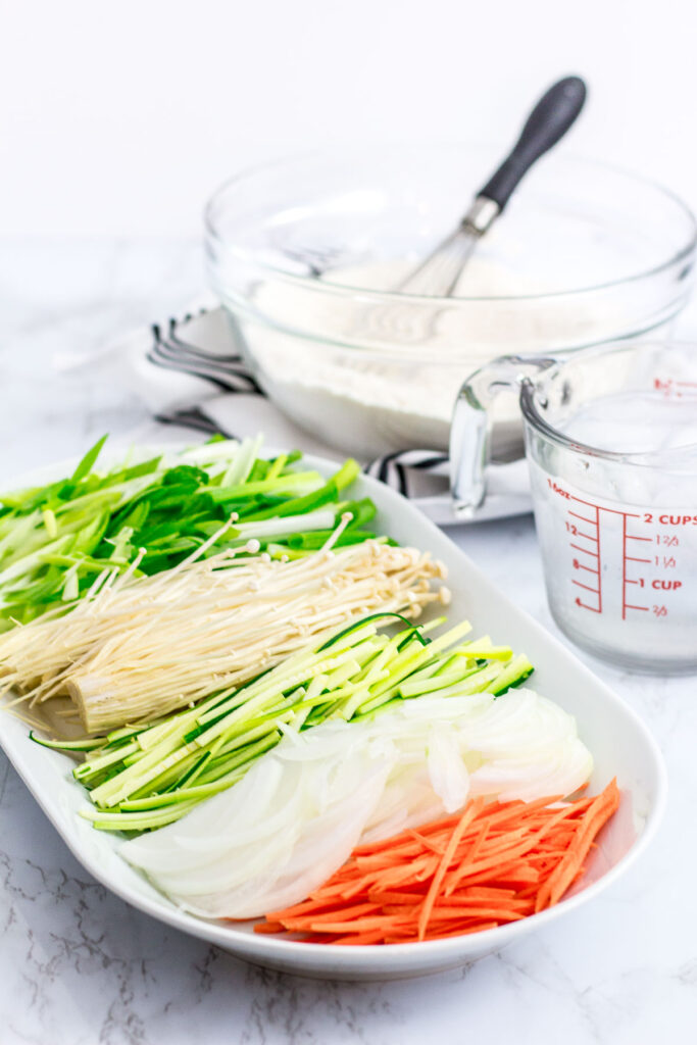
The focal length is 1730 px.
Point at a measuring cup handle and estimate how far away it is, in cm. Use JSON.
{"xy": [482, 425], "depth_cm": 75.6}
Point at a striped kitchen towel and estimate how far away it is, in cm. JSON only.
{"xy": [243, 408], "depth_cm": 91.8}
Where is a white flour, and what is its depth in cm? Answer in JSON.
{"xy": [398, 350], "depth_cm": 81.5}
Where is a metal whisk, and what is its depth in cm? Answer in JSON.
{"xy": [497, 189], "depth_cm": 87.0}
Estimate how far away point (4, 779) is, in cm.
69.1
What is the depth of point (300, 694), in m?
0.663
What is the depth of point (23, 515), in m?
0.760
